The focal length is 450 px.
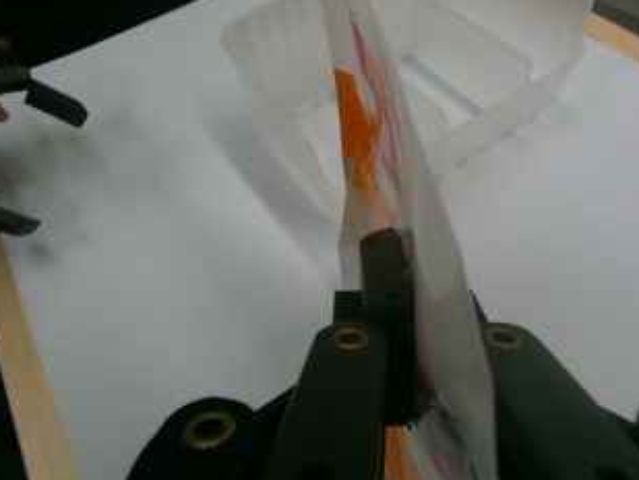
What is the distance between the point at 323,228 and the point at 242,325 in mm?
85

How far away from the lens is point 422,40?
37.8 centimetres

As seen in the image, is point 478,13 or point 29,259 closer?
point 29,259

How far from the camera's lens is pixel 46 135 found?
40.9 centimetres

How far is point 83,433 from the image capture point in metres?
0.27

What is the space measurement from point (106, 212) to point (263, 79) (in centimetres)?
15.5

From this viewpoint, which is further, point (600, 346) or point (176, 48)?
point (176, 48)

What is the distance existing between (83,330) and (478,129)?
0.962 feet

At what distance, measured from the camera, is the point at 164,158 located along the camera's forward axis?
0.38 metres

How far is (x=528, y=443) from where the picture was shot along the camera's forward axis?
51 millimetres

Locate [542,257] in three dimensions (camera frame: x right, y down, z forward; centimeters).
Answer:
(14.6, 1.1, 28.1)

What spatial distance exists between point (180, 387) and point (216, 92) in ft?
0.85

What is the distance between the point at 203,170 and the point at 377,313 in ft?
1.00

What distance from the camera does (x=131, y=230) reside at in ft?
1.12

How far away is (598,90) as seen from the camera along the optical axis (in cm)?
34.8

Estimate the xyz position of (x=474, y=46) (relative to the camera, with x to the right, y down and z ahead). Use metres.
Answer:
(0.117, -0.146, 0.329)

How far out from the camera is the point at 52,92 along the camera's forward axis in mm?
348

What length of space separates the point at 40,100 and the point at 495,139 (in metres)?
0.34

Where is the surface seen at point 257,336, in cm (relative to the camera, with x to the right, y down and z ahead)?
(-3.8, 6.0, 28.3)

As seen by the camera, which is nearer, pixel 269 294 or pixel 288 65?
pixel 269 294

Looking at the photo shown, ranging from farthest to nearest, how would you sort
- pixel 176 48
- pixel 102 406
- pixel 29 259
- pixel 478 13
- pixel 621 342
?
pixel 176 48
pixel 478 13
pixel 29 259
pixel 102 406
pixel 621 342

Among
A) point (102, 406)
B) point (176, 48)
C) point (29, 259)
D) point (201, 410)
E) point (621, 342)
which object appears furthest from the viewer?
point (176, 48)

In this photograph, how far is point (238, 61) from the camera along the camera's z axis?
0.939 feet
